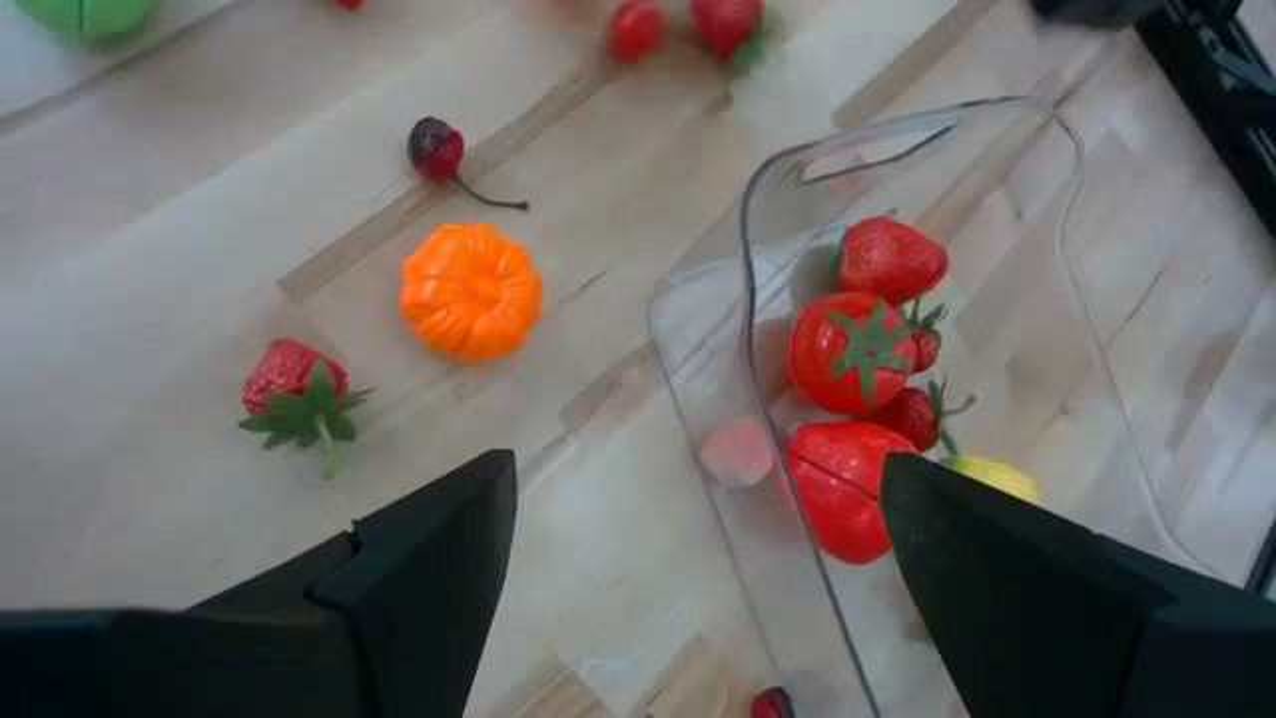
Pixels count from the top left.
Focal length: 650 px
Question: Reading the image from left to right, which do you come to first, the red tomato at (x=852, y=350) or the orange pumpkin?
Answer: the orange pumpkin

Question: Scanning the photo from left to right, which object comes up first: the orange pumpkin or the red tomato at (x=852, y=350)?
Answer: the orange pumpkin

